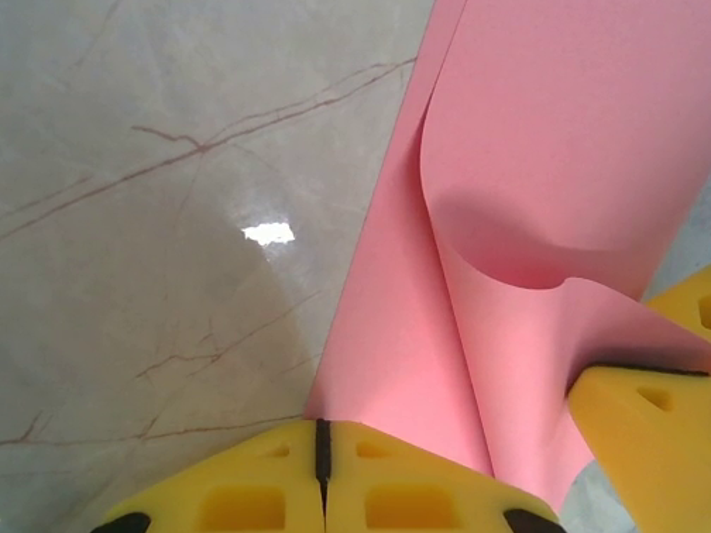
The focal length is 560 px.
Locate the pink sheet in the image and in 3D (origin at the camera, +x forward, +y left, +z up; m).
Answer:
[581, 112], at (0.097, -0.039, 0.027)

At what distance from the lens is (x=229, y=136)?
0.06 metres

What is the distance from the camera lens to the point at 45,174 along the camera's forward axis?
51 millimetres

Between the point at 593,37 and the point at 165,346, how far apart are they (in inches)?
3.16

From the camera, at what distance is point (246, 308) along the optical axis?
2.88 inches

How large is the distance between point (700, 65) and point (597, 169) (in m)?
0.03

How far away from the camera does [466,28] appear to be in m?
0.07

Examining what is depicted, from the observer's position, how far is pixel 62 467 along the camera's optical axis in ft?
0.22

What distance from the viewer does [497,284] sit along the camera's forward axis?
93 mm

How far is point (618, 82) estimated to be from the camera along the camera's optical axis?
99 mm

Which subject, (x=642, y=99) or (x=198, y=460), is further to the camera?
(x=642, y=99)

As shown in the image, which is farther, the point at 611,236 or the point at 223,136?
the point at 611,236

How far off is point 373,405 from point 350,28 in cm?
6.4

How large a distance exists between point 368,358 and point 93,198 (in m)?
0.05

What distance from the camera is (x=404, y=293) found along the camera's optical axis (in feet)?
0.29

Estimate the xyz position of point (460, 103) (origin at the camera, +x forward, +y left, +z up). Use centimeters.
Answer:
(7.9, -1.5, 2.3)

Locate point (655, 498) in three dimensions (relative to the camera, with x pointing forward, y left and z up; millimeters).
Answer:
(111, -57, -44)

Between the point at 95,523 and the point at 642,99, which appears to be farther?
the point at 642,99
